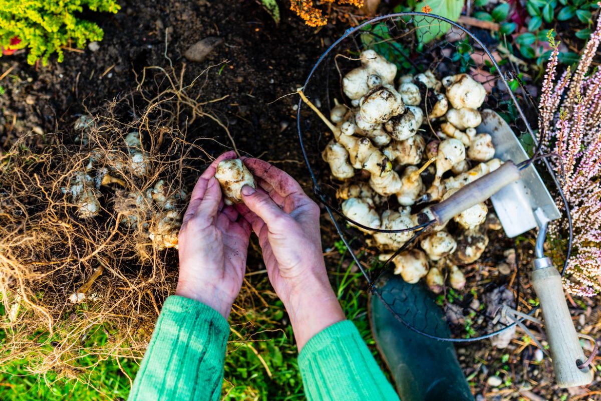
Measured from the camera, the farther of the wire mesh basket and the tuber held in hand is the wire mesh basket.
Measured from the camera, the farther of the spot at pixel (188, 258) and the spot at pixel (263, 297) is the spot at pixel (263, 297).
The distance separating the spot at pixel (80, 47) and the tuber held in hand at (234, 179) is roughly 300 mm.
